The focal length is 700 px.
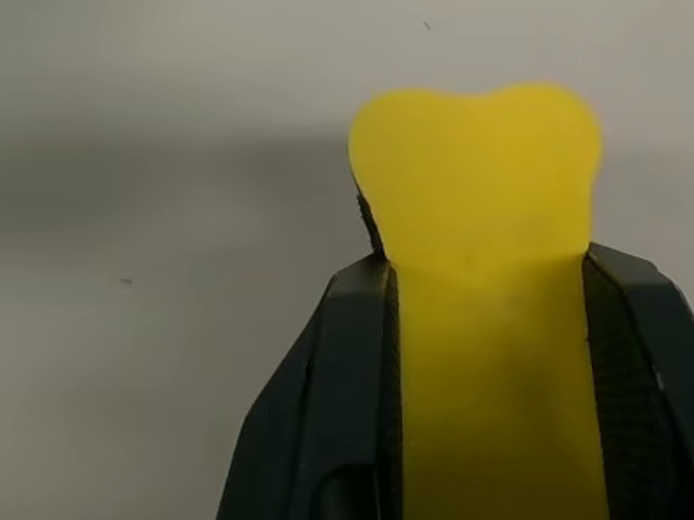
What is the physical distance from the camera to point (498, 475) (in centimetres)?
8.7

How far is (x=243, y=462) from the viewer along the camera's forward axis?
0.219 feet

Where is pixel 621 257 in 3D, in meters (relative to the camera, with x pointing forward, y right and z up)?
(0.090, 0.037, 0.000)

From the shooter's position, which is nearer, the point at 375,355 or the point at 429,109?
the point at 375,355

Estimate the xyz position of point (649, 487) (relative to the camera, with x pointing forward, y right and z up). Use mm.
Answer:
(67, 30, -23)

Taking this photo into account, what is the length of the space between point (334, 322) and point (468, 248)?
26 millimetres

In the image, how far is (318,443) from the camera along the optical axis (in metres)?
0.06

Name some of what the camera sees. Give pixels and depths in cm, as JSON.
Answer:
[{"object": "yellow eraser", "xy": [484, 318], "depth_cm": 9.2}]

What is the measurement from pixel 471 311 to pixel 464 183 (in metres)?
0.02

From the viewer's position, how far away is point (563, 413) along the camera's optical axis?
8.8 cm

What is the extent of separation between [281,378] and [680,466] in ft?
0.13

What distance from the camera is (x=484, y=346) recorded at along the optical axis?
0.09 metres

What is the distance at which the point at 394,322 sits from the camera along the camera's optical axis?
3.31 inches

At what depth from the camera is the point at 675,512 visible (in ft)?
0.20

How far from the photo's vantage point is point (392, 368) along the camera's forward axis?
74 mm
